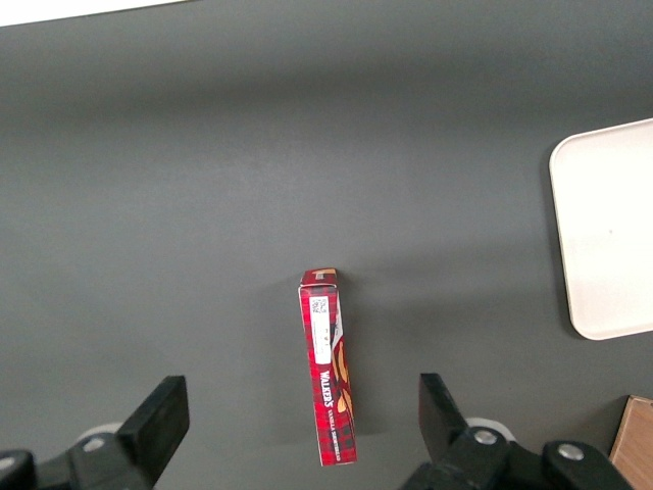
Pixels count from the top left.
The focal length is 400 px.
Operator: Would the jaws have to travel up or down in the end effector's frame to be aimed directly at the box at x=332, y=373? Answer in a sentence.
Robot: Shift down.
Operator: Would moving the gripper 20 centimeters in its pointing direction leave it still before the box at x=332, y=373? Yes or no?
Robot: yes
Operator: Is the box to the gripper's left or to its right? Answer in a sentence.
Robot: It's right for the box.
